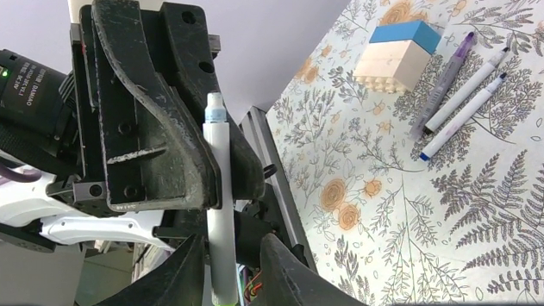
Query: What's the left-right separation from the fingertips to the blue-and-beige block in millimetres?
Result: 165 right
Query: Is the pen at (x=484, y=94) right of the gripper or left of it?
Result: right
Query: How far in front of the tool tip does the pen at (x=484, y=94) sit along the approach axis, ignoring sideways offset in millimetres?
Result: 170
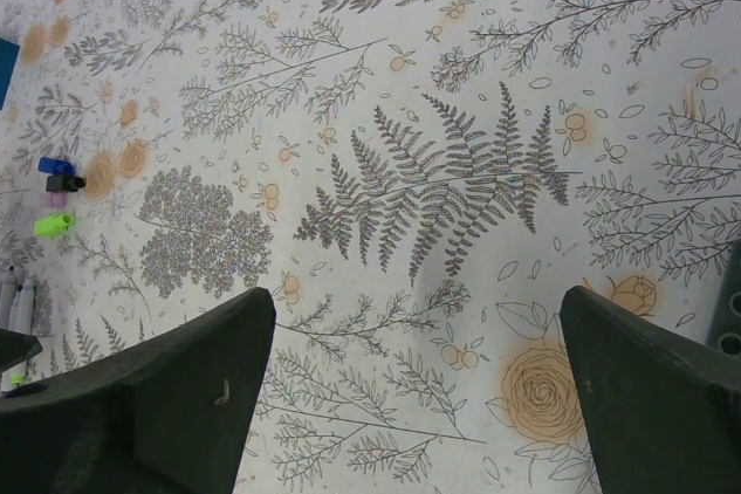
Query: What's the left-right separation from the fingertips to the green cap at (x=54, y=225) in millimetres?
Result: 283 left
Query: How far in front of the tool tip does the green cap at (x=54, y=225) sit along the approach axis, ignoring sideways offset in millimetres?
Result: 174
